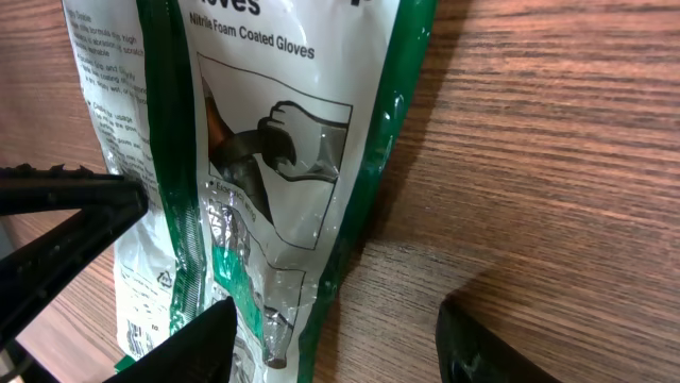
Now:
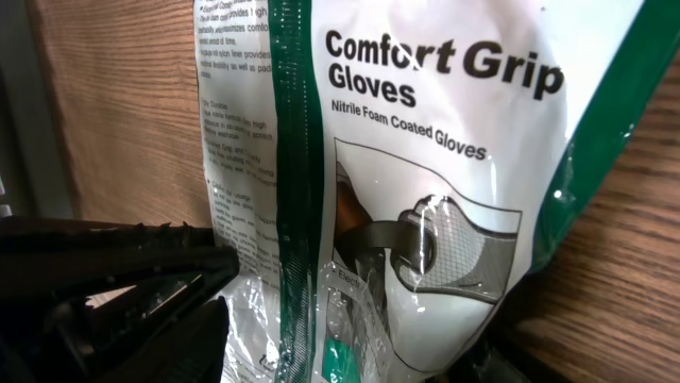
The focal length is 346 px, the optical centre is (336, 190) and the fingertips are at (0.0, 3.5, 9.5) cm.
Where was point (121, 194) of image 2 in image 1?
[38, 152]
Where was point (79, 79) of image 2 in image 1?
out of view
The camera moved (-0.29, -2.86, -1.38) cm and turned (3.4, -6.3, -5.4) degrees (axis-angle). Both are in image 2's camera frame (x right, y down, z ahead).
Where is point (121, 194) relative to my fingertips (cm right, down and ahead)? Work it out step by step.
Same point in image 1: (38, 152)
Lens distortion: small
Corrected for the turn = (38, 152) rotated by (-3.4, 6.3, 5.4) degrees = (104, 151)
Parallax in y = 151 − 194 = -43 px
Pixels from centre = 151 − 190 = -39 px
Depth = (focal length × move down − pixels from centre × move ahead) ÷ parallax = (346 × (-2.86) − (-39) × (-1.38)) ÷ (-43) = (-989.56 − 53.82) ÷ (-43) = -1043.38 ÷ (-43) = 24.3 cm
Right of the camera ≈ -15.3 cm
Down from the camera ≈ 0.3 cm
Offset = (right, down, depth) − fingertips = (-15.3, 0.3, 24.3) − (0.0, 3.5, 9.5) = (-15.3, -3.2, 14.8) cm
Would closing now pinch that exact spot? no
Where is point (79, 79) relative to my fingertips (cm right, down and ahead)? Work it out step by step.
Same point in image 1: out of view, so can't triangulate
Depth ≈ 24.3 cm
Right of the camera ≈ -18.4 cm
Down from the camera ≈ -7.9 cm
Offset = (right, down, depth) − fingertips = (-18.4, -7.9, 24.3) − (0.0, 3.5, 9.5) = (-18.4, -11.4, 14.8) cm
Would closing now pinch that exact spot? no
